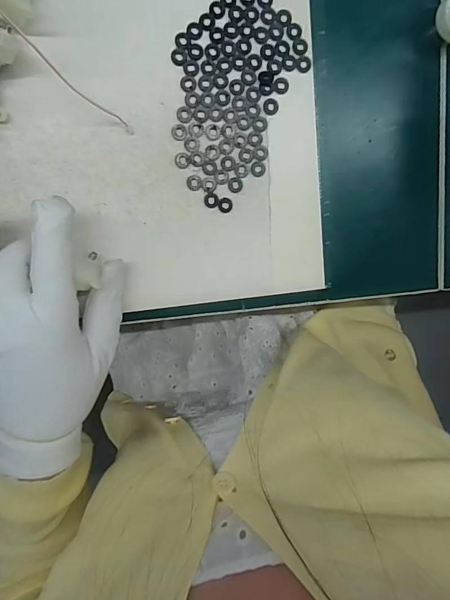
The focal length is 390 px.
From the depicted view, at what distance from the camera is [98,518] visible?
246 millimetres

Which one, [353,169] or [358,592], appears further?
[353,169]

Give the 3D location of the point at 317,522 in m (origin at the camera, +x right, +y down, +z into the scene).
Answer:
(0.045, 0.108, 0.197)

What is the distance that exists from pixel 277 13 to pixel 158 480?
1.024ft

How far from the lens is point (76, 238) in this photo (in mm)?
260

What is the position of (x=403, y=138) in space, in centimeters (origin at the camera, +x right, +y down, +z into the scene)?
(13.1, -11.9, 28.3)

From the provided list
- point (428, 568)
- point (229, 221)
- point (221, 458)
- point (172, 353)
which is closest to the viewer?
point (428, 568)

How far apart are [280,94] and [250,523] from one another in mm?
265

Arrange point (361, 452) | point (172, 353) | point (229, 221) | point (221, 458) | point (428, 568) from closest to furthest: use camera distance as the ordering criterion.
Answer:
point (428, 568), point (361, 452), point (221, 458), point (229, 221), point (172, 353)

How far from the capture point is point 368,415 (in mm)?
236

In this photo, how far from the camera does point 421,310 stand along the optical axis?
33.92 inches

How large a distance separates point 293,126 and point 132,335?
27.1 centimetres

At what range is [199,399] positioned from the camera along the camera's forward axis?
1.154ft

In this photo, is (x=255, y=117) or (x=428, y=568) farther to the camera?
(x=255, y=117)

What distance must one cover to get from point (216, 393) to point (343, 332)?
144 mm

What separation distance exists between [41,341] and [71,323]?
0.75 inches

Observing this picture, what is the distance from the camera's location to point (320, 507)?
0.201 m

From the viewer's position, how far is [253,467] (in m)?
0.231

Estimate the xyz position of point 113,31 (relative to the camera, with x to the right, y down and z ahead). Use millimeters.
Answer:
(-71, -172, 244)

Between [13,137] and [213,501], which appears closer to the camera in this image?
[213,501]

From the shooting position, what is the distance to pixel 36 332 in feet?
0.745

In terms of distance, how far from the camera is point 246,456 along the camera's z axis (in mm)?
239

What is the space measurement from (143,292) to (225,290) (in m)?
0.059
